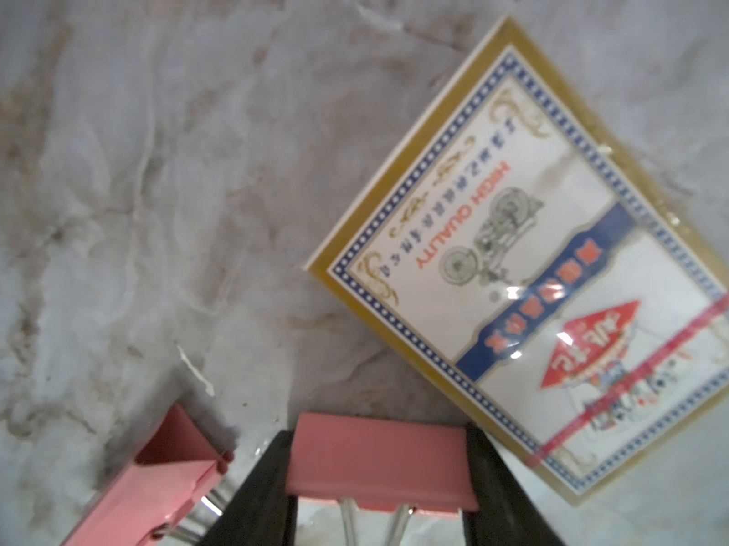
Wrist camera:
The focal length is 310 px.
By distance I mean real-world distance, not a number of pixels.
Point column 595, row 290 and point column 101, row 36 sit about 12.6 centimeters from each other.
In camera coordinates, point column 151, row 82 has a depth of 7.7 centimeters.
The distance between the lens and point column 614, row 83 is 6.8 centimeters.
